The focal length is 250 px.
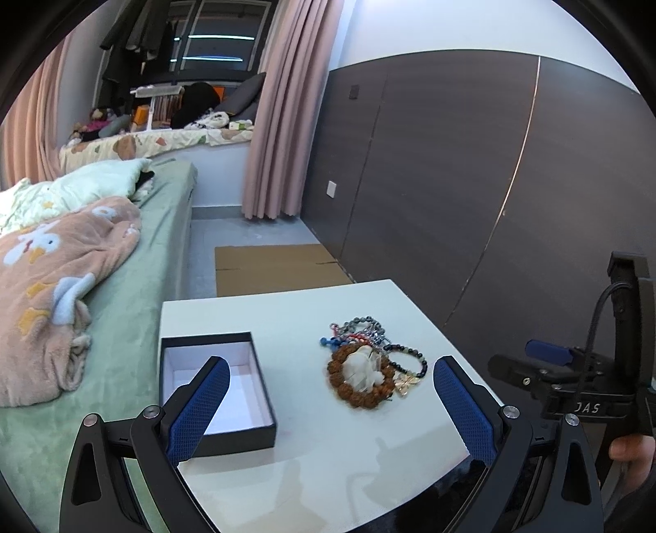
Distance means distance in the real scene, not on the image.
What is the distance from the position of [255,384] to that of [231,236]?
140.6cm

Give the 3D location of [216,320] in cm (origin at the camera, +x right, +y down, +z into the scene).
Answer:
(-16.5, 5.1, 33.9)

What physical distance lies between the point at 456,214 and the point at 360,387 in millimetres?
671

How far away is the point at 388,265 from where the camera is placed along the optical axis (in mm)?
1055

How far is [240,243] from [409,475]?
1439 millimetres

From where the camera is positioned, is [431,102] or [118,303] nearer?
[118,303]

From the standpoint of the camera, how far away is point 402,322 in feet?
1.385

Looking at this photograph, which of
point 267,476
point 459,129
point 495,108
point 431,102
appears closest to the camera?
point 267,476

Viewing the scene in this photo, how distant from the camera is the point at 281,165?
4.845 feet

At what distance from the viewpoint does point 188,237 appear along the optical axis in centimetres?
105.7

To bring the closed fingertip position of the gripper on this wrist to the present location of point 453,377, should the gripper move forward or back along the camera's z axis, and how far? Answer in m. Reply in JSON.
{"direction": "back", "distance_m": 0.045}

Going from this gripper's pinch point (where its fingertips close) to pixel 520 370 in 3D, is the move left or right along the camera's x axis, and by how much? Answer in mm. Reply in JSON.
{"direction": "right", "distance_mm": 130}

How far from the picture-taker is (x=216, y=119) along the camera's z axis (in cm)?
135.9

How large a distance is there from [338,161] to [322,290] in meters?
1.136

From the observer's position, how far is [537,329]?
0.499 meters

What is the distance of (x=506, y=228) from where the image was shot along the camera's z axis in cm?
56.8

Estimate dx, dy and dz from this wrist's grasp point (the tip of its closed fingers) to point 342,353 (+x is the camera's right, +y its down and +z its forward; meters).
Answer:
(0.016, 0.052, 0.185)

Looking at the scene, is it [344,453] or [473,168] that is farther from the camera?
[473,168]

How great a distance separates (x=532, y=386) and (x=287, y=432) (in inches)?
9.05

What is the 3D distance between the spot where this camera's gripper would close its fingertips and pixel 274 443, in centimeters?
15.1

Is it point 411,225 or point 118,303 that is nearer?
point 118,303

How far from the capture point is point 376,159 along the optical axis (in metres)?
1.039

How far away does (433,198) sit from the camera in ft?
2.611

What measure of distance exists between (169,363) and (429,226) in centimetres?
85.5

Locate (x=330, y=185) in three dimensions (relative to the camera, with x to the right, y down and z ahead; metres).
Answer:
(0.001, -0.599, 1.438)

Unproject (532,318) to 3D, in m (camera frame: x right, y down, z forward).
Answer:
(0.543, 0.089, 0.513)

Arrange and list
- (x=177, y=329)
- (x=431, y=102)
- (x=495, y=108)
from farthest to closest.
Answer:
(x=431, y=102)
(x=495, y=108)
(x=177, y=329)
